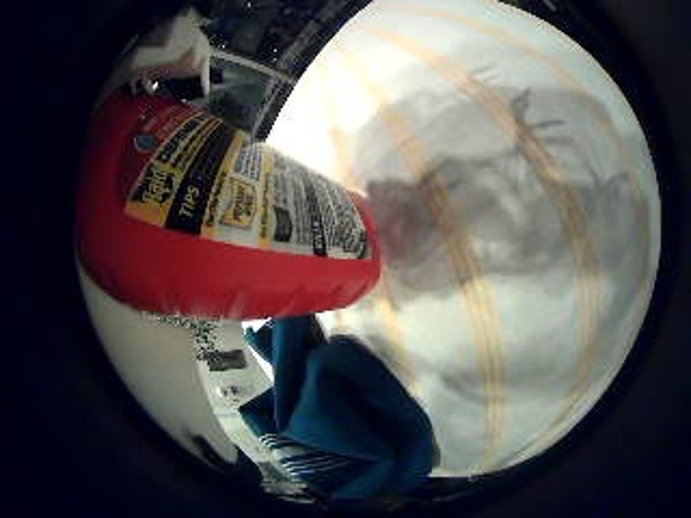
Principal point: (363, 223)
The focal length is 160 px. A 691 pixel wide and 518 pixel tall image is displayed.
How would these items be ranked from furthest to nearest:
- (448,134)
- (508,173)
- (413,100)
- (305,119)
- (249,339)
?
(305,119) > (249,339) > (413,100) > (448,134) > (508,173)

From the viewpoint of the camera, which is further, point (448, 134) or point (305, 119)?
point (305, 119)

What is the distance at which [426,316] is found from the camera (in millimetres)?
85

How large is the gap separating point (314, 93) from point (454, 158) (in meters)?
0.339

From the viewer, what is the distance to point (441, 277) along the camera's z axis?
83 mm

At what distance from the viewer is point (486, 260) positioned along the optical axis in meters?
0.068

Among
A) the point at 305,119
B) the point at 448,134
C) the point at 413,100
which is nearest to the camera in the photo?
the point at 448,134

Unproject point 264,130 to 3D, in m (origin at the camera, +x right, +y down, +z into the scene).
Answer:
(-2.154, -1.773, 2.804)

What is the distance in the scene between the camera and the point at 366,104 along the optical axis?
152mm

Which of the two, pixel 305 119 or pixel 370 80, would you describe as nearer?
pixel 370 80

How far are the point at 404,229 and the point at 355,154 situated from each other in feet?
0.298

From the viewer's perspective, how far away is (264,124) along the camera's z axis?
2.785m

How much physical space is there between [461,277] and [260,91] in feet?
10.576

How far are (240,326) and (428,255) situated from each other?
355.9 centimetres

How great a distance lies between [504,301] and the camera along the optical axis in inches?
2.28

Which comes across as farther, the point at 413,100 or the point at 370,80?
the point at 370,80

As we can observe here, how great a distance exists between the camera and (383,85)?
0.138 meters

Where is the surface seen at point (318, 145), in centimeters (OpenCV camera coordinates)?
(-6.9, -9.8, 21.4)

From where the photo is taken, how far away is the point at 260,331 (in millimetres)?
164

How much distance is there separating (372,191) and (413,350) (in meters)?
0.121

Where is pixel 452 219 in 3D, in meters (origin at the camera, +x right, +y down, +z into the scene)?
(0.048, 0.002, 0.084)

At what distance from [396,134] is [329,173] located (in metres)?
0.092

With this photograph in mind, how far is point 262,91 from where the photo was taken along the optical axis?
190.0cm
